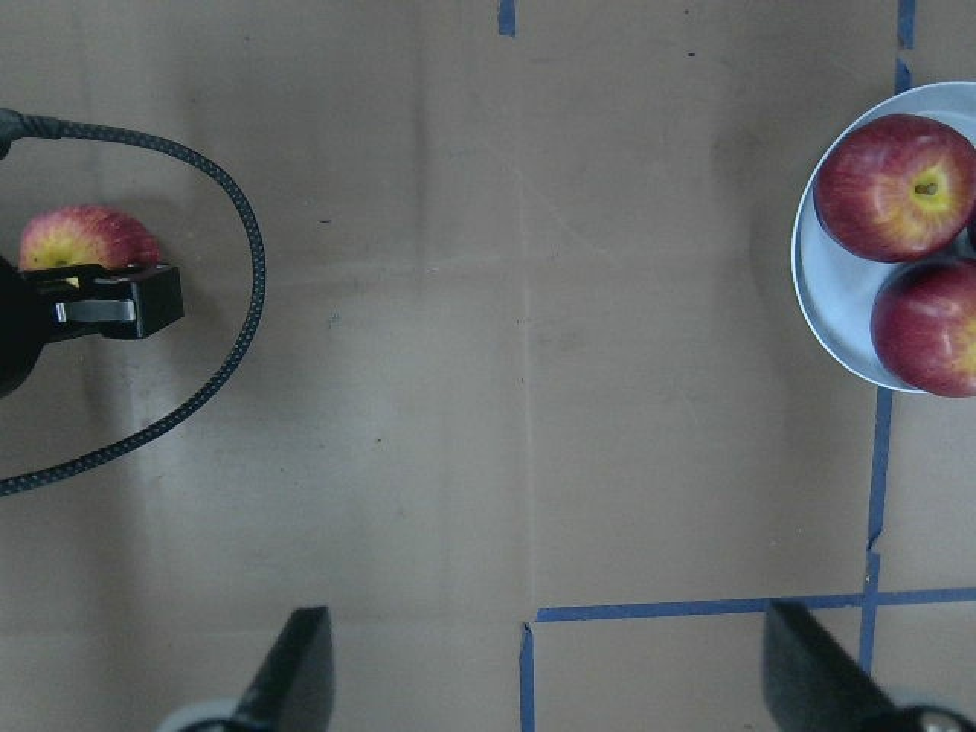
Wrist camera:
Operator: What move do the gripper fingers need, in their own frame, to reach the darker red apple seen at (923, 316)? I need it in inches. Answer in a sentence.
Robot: I can touch the darker red apple seen at (923, 316) with my fingertips by moving 8.9 inches to the right, 2.4 inches up and 9.6 inches forward.
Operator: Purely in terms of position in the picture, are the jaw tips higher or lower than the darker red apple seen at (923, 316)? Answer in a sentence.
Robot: The jaw tips are lower in the picture.
